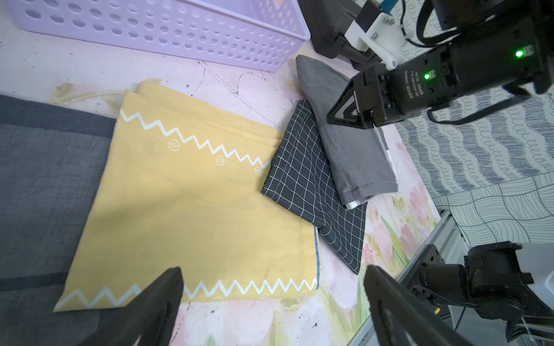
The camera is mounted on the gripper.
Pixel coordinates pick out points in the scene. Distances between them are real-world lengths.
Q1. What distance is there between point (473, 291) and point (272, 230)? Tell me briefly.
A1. About 12.8 inches, straight-line.

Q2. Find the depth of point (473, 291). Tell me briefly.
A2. That's 11.6 inches.

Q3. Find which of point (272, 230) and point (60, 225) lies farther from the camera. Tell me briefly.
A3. I think point (272, 230).

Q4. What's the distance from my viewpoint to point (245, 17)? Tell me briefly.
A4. I'd say 9.3 inches.

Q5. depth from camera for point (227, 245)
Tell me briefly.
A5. 8.0 inches from the camera.

